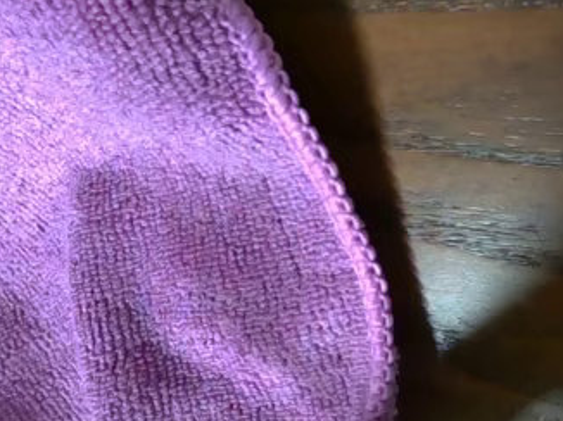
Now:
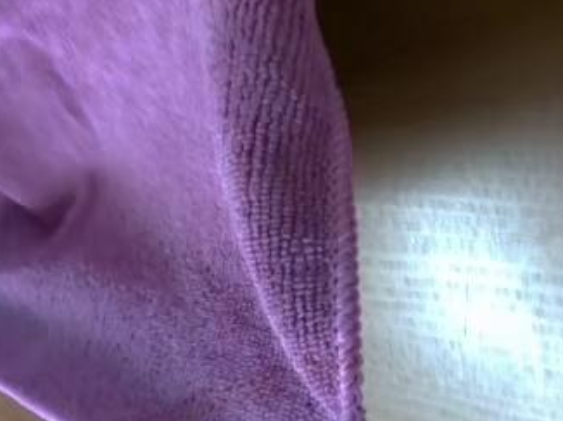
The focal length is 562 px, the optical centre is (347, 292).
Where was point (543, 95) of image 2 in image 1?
out of view
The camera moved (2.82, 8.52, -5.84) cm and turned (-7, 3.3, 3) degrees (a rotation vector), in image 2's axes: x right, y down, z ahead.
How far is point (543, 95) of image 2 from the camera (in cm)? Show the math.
Same point in image 1: out of view, so can't triangulate
Depth by eye ≈ 13.4 cm
